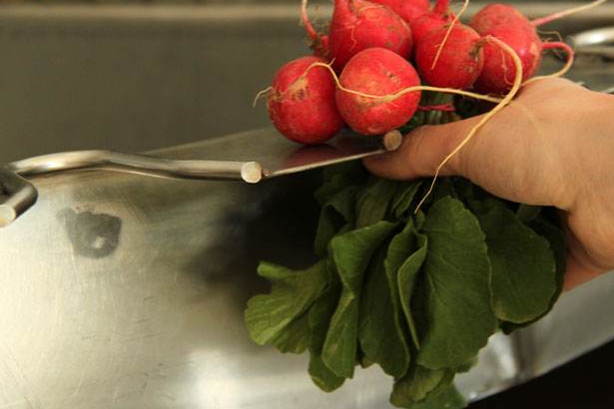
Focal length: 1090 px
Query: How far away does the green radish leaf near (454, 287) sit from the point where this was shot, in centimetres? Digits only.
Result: 38.5
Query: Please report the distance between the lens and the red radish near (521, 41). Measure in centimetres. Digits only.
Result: 41.3
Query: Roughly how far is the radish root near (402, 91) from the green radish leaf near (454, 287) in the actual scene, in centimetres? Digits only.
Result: 7.2
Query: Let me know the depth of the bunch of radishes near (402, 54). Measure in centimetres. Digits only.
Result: 41.2
